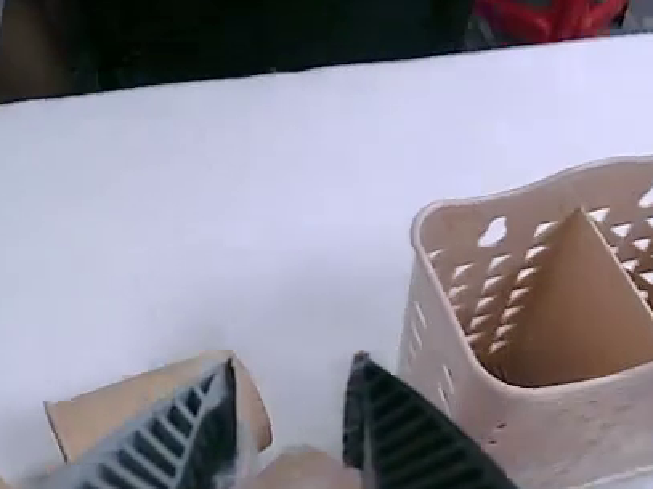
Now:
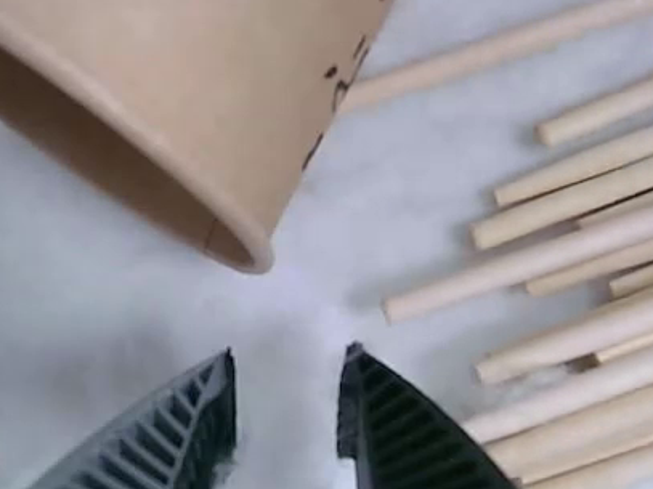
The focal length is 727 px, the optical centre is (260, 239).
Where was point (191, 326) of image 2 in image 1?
out of view
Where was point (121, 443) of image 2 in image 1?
on the gripper
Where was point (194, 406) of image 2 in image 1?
on the gripper
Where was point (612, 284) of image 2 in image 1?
out of view
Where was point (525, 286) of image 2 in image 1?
out of view
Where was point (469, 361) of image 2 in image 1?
out of view
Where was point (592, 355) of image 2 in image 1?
out of view
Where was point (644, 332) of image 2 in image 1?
out of view
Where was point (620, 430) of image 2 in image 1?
out of view
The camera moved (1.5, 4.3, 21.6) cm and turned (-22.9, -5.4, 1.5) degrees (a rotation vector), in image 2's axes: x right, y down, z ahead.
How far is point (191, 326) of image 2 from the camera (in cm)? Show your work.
Match in image 1: out of view, so can't triangulate
Depth by eye ≈ 13.7 cm
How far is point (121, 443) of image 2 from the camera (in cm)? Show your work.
Match in image 1: it moves with the camera, so can't triangulate
Depth by eye ≈ 9.8 cm
